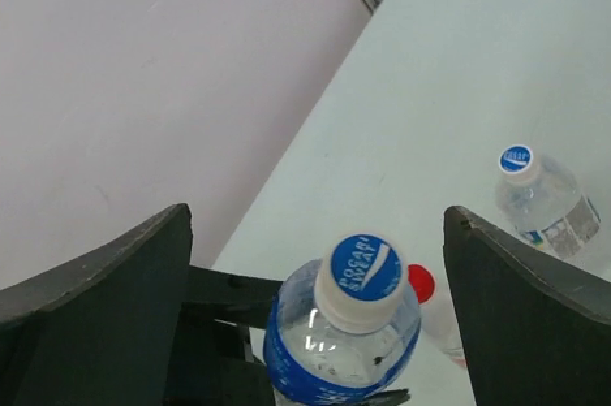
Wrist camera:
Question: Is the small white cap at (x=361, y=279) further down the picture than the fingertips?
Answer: Yes.

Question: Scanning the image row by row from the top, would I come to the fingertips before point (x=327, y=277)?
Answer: Yes.

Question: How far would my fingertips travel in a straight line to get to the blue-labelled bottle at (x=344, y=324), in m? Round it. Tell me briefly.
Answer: roughly 0.06 m

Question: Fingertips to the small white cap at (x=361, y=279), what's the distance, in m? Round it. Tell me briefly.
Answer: Estimated at 0.04 m.

